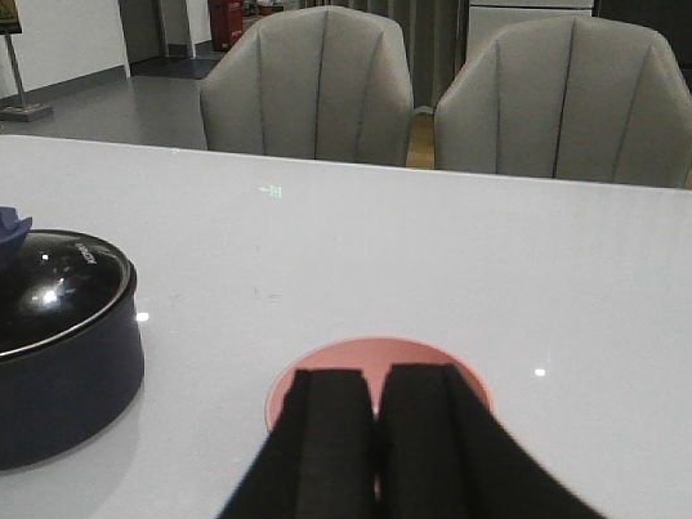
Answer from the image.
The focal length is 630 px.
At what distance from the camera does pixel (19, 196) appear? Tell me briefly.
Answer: Looks like 35.3 inches.
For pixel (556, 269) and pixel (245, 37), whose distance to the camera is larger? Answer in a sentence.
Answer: The farther one is pixel (245, 37).
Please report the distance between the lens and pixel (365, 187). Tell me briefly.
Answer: 34.6 inches.
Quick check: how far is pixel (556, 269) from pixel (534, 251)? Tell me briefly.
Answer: Close to 1.7 inches.
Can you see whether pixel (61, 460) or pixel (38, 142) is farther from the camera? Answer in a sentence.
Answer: I'd go with pixel (38, 142).
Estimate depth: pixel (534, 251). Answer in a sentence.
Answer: Pixel (534, 251) sits about 27.0 inches away.
